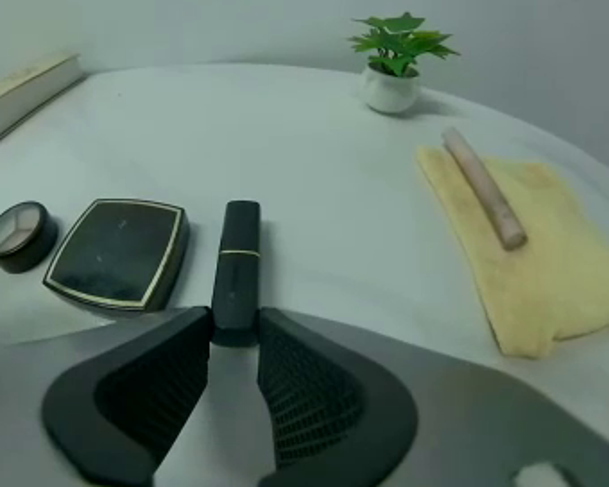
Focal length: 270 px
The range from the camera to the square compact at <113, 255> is 11 centimeters.
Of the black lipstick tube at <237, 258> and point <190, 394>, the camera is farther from the black lipstick tube at <237, 258>.
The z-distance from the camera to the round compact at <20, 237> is 11 centimeters.
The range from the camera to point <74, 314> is 11 centimeters.
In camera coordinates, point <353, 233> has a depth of 17 centimeters.
